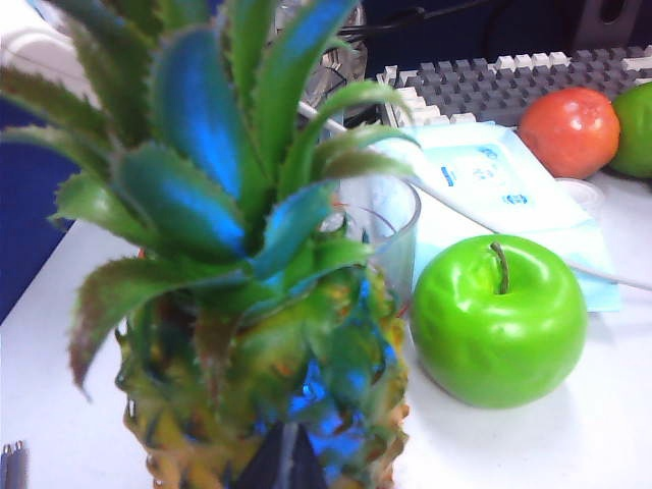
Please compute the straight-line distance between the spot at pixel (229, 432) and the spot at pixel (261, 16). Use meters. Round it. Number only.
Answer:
0.10
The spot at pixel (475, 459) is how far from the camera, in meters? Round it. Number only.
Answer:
0.21
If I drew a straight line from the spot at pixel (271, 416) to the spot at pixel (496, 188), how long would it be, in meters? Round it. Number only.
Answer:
0.24
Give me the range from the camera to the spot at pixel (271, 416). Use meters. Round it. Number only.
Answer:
0.12
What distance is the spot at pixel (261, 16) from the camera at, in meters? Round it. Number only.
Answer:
0.09
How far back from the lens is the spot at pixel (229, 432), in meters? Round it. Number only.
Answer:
0.12
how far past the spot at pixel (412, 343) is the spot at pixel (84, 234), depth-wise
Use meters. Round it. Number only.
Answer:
0.10
